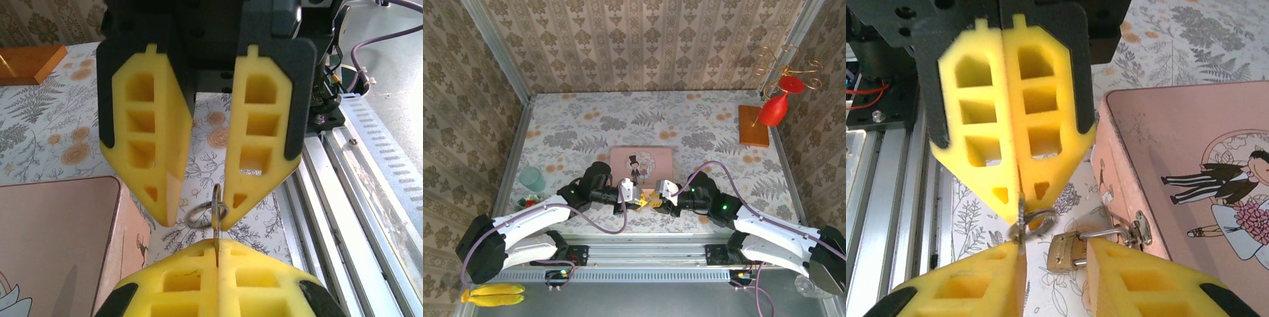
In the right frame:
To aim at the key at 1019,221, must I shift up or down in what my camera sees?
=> Up.
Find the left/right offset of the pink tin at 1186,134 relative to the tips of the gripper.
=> 10.2 cm to the right.
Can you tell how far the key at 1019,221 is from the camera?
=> 8.9 cm.
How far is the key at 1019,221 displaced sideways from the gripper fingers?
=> 1.2 cm to the left.
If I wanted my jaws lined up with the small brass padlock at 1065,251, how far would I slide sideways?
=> 0.9 cm to the right.
